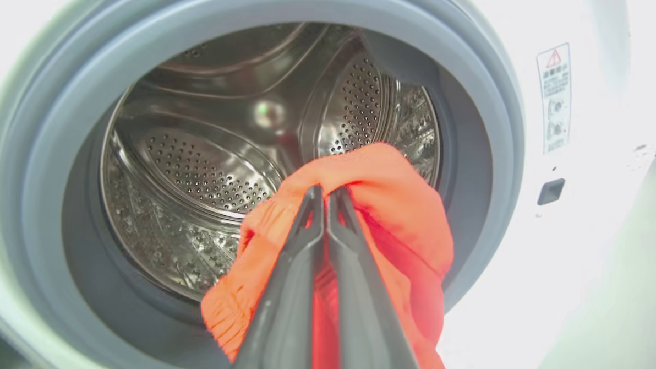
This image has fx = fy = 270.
Q1. Distance of the spot at (472, 11) relative to the spot at (491, 323)? I need it in centimetres.
A1. ~30.2 cm.

Q2. Say which is nearer to the lens: the spot at (472, 11) or the spot at (491, 323).
A2. The spot at (472, 11).

Q3. Give me the depth of the spot at (476, 33). I need it in centimetres.
A3. ~13.8 cm.

